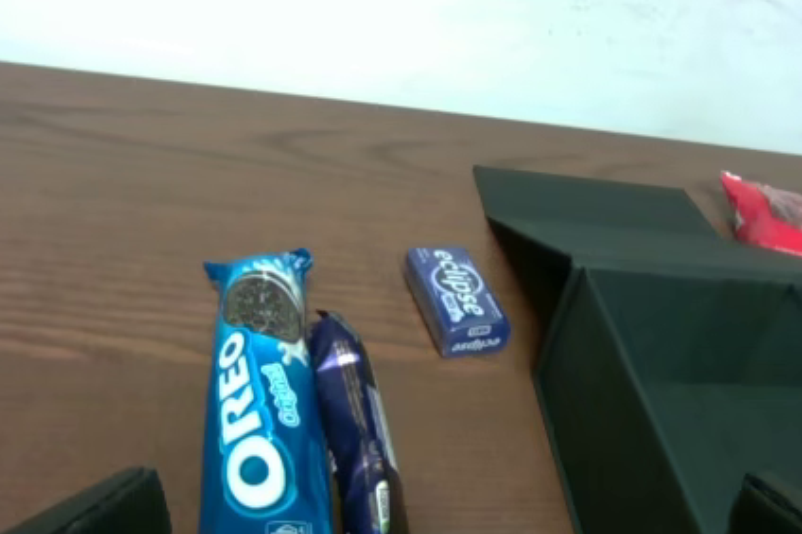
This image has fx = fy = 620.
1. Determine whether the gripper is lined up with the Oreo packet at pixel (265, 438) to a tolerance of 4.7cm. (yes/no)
No
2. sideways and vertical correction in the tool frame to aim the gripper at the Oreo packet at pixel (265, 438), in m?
0.069m to the left and 0.085m down
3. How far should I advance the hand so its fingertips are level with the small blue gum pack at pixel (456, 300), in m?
0.239m
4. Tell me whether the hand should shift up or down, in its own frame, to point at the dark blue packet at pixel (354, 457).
Down
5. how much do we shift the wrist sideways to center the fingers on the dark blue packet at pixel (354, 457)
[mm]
37mm to the left
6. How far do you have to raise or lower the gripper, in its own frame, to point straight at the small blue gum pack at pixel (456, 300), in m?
0.088m down
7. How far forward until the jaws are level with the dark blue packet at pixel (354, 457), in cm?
12.6cm
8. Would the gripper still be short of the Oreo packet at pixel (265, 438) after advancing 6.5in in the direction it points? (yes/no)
No
